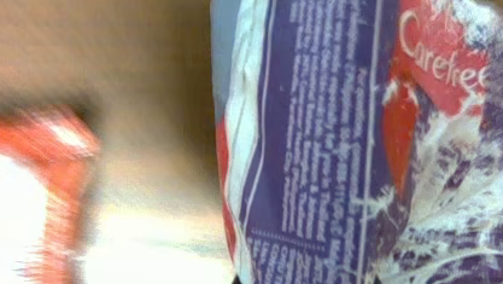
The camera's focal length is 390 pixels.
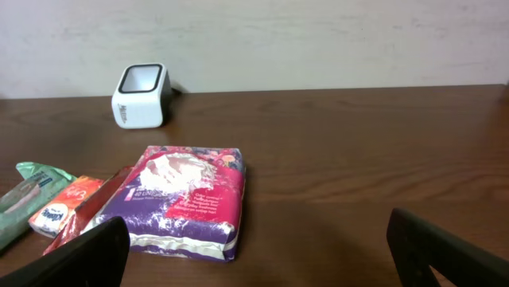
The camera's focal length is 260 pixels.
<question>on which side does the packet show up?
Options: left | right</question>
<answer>left</answer>
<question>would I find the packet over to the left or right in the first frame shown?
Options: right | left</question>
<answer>left</answer>
